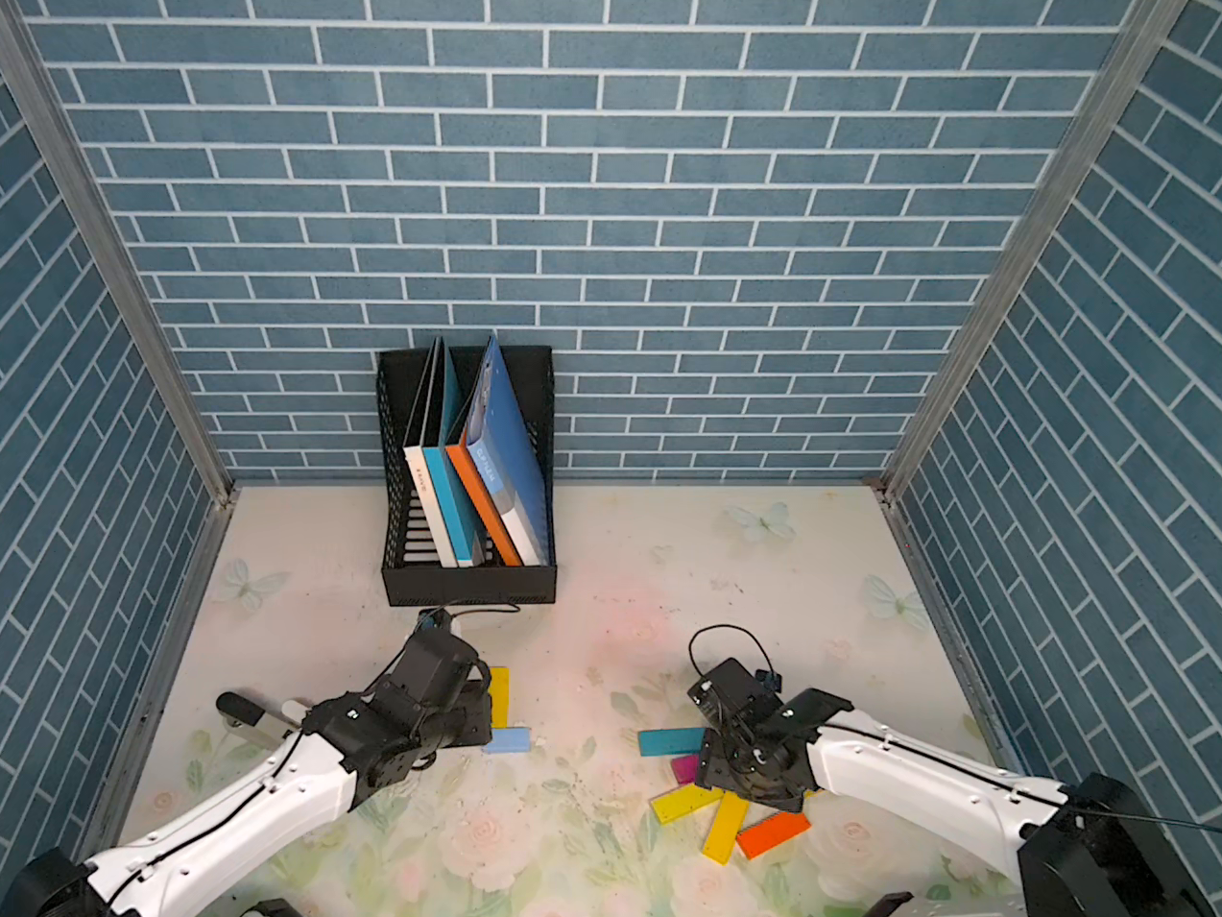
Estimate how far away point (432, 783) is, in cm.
90.3
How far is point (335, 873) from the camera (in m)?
0.835
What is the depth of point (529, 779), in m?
0.905
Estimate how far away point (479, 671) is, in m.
0.656
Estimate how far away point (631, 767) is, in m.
0.917
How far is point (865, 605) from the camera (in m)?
1.092
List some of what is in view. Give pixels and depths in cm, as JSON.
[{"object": "blue folder", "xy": [506, 453], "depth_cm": 104.5}, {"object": "orange book", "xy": [464, 462], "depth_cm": 87.8}, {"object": "white book", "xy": [419, 462], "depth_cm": 86.0}, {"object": "teal book", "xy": [451, 487], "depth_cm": 89.8}, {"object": "black mesh file holder", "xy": [410, 566], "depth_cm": 109.7}]
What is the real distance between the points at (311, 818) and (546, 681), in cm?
50.1
